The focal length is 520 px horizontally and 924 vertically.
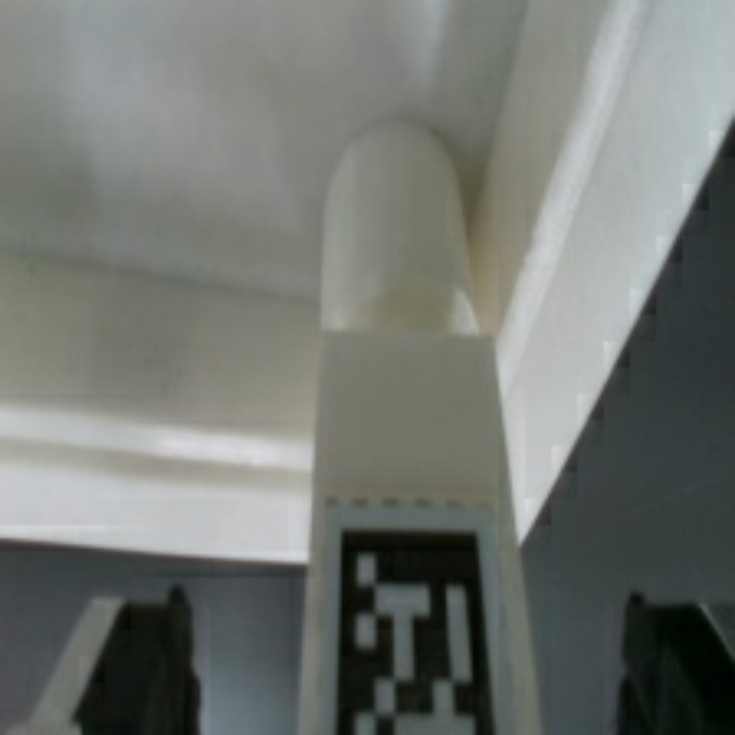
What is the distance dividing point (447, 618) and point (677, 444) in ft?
0.459

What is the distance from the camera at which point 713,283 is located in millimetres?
144

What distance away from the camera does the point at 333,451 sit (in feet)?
0.276

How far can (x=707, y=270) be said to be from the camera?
14.1cm

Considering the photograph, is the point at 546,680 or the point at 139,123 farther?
the point at 546,680

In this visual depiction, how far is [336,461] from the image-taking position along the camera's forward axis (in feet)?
0.274

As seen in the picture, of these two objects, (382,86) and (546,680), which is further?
(546,680)

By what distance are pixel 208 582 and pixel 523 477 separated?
13.4 centimetres

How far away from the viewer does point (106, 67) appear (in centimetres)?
10.5

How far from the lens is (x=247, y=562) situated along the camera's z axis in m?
0.202

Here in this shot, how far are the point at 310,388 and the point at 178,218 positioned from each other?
3.9 cm

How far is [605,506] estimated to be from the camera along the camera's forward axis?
19.5 centimetres

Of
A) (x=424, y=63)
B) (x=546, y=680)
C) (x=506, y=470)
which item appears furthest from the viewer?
(x=546, y=680)

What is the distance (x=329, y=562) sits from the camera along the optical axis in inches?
3.03

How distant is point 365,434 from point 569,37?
49mm

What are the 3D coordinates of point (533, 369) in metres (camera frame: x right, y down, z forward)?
(0.034, 0.001, 0.110)

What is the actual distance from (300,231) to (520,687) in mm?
79

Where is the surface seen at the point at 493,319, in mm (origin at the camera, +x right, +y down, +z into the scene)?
(25, -5, 107)

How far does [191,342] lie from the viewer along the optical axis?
126mm

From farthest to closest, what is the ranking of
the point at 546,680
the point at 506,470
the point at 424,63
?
the point at 546,680, the point at 424,63, the point at 506,470

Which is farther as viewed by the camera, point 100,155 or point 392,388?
point 100,155

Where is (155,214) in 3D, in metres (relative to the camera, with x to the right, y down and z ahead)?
(-0.051, -0.020, 0.123)
